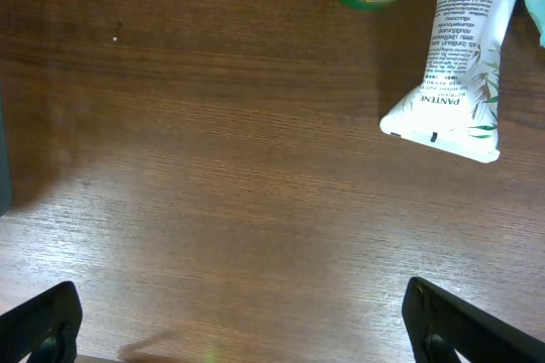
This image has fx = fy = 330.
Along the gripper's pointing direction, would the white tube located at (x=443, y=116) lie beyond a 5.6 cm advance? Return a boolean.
True
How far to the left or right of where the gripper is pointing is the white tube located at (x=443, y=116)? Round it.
It's 13 cm right.
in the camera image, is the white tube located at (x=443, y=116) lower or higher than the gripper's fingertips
In the camera image, the white tube located at (x=443, y=116) appears higher than the gripper's fingertips.
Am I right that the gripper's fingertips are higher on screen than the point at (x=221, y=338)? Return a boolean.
True.
